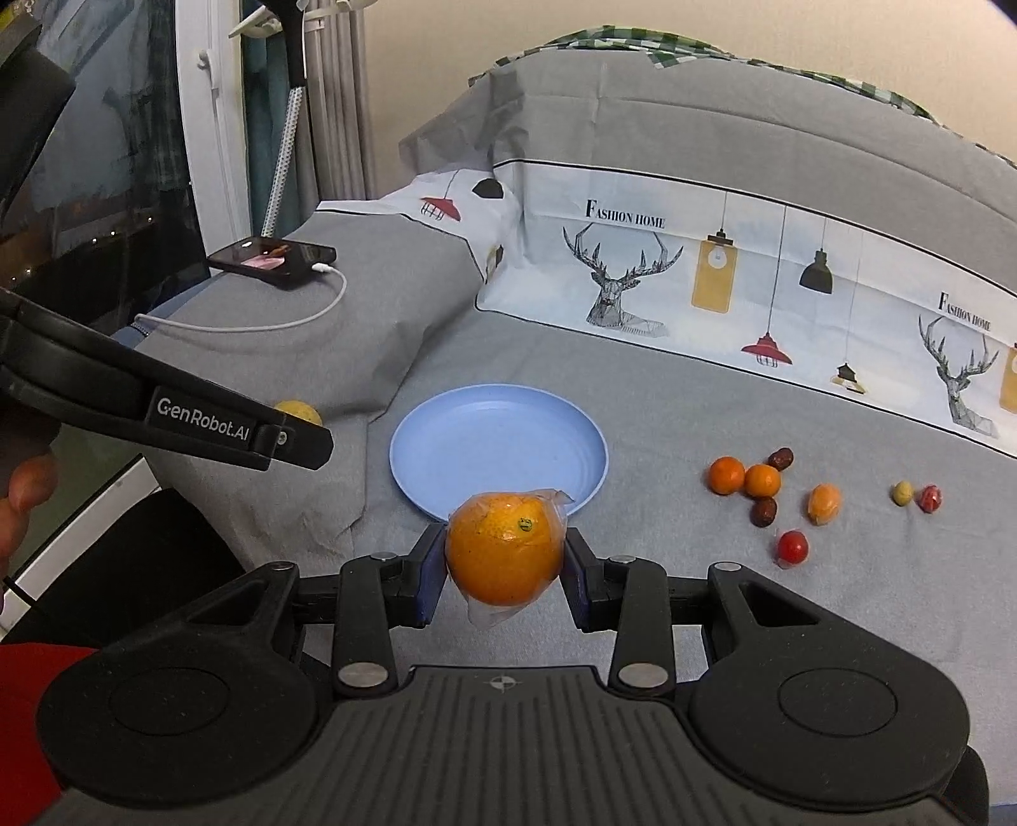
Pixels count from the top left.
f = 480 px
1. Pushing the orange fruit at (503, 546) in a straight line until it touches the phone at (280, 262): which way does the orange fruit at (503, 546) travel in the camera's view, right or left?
left
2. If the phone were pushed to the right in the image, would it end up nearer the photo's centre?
yes
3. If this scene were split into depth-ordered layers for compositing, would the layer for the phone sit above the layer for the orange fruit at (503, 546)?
no
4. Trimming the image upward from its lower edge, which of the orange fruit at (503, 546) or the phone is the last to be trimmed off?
the phone
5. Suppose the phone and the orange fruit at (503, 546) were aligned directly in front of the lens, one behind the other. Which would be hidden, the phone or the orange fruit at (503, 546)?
the phone
